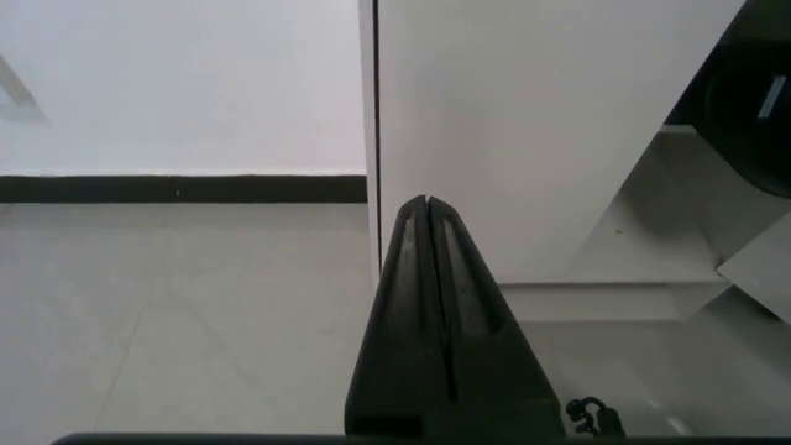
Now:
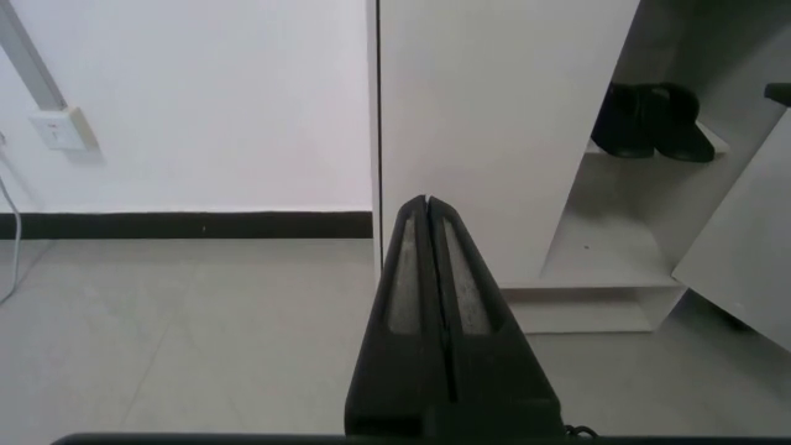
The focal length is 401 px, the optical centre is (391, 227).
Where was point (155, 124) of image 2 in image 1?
[98, 71]
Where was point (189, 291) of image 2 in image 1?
[163, 267]
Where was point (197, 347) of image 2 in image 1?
[172, 336]
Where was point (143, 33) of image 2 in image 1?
out of view
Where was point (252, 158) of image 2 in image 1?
[224, 115]
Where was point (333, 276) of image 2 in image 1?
[324, 251]
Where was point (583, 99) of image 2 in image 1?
[667, 72]
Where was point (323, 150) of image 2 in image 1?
[309, 105]
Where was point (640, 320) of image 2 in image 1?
[669, 310]
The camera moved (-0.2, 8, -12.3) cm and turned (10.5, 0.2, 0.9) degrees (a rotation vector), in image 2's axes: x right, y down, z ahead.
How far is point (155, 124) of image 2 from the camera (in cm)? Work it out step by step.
Match in image 1: (98, 71)
Lens distortion: small
Without the rotation = (98, 71) rotated by (-10.5, -0.2, -0.9) degrees = (109, 155)
Disparity in x = 109 - 155 = -46 px
Pixels from centre = 109 - 391 = -282 px
Depth = (focal length * move right - pixels from centre * move ahead) / disparity = (401 * (-0.2) - (-282) * (-12.3)) / (-46) = (-80.2 - 3468.6) / (-46) = -3548.8 / (-46) = 77.1 cm
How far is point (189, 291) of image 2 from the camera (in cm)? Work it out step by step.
Match in image 1: (163, 267)
Lens distortion: small
Without the rotation = (163, 267) rotated by (-10.5, -0.2, -0.9) degrees = (154, 347)
Disparity in y = 347 - 291 = 56 px
Pixels from centre = 347 - 227 = 120 px
Depth = (focal length * move down - pixels from centre * move ahead) / disparity = (401 * 8 - 120 * (-12.3)) / 56 = (3208 - (-1476)) / 56 = 4684 / 56 = 83.6 cm
